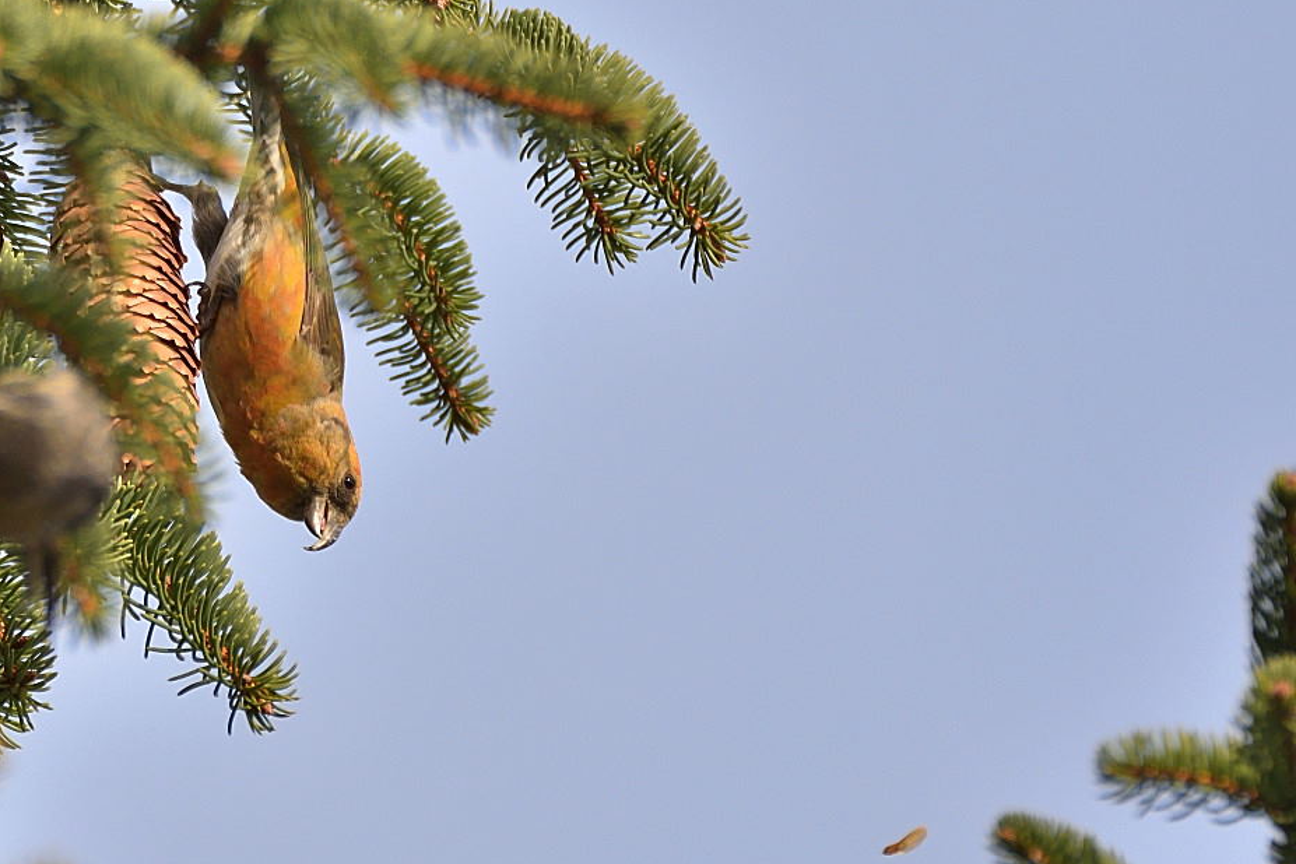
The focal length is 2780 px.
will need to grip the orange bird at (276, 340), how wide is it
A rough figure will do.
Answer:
5 cm, roughly.
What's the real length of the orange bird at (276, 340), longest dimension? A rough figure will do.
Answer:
I make the orange bird at (276, 340) about 18 cm.
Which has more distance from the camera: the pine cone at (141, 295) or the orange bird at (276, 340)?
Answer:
I think the orange bird.
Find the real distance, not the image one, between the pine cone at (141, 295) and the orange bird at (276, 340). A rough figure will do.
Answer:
The distance is about 23 cm.
